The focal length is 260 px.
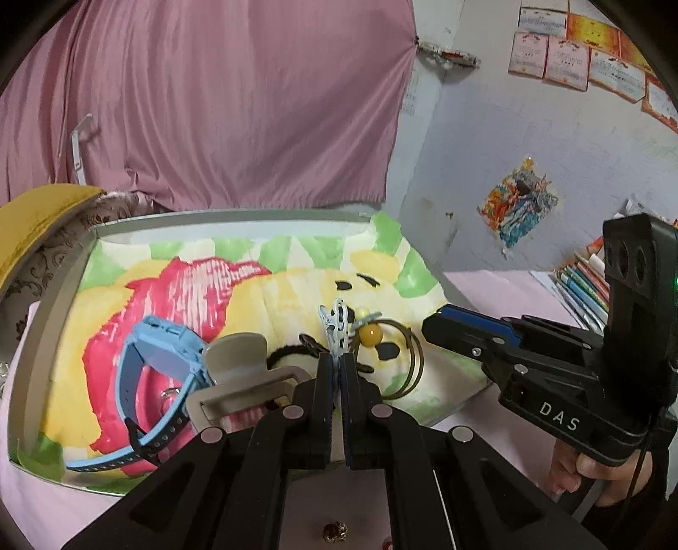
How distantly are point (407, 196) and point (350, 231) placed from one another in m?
1.277

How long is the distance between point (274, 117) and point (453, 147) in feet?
2.829

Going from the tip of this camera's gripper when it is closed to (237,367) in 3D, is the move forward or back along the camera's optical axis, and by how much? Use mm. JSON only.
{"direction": "back", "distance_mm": 18}

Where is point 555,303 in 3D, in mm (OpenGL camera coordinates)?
(397, -17, -344)

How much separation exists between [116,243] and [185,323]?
14.8cm

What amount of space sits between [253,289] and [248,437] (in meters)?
0.159

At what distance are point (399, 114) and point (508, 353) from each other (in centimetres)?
138.6

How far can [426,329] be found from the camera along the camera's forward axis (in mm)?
150

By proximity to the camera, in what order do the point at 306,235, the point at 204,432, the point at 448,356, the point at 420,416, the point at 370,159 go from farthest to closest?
the point at 370,159 → the point at 306,235 → the point at 448,356 → the point at 420,416 → the point at 204,432

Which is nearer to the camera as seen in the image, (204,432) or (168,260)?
(204,432)

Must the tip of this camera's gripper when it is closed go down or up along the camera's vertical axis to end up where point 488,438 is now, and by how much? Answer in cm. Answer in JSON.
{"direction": "down", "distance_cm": 7.3}

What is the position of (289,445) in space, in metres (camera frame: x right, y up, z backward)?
(-0.013, -0.045, -0.067)

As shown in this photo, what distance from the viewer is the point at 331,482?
11.4 centimetres

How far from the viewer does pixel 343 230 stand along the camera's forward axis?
31.7cm

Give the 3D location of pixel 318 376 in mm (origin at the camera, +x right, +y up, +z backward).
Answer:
(-6, -31, -96)

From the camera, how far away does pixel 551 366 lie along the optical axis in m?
0.084

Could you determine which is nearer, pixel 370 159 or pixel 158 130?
pixel 158 130

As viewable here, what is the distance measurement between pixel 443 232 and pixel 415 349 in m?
1.185

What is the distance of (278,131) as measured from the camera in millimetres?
948

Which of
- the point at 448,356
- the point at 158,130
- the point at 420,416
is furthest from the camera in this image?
the point at 158,130

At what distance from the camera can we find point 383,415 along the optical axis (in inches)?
2.95

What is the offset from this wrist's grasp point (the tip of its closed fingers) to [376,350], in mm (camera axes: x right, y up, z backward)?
(31, -7, -59)

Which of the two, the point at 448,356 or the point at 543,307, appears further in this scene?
the point at 543,307

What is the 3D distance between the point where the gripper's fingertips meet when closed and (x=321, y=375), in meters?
0.034

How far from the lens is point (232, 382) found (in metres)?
0.108

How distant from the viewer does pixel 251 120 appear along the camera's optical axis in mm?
872

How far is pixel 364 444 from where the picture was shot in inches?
2.70
